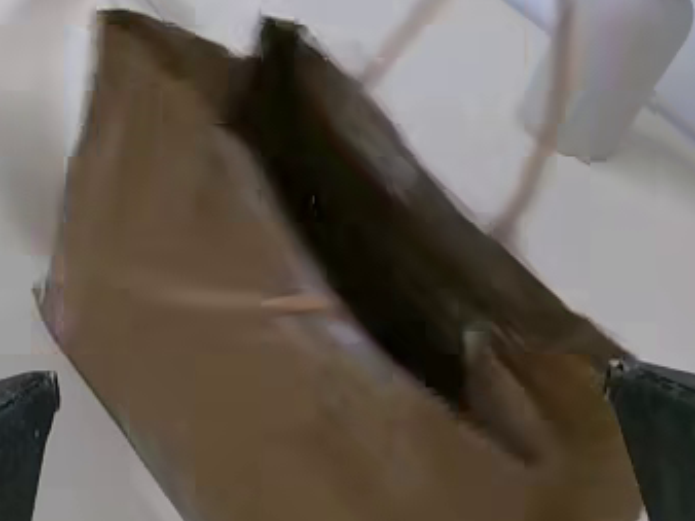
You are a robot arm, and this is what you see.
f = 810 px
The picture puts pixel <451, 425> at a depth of 0.18 metres.
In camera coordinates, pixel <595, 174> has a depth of 0.58 metres.
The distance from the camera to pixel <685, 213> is 0.58 metres.
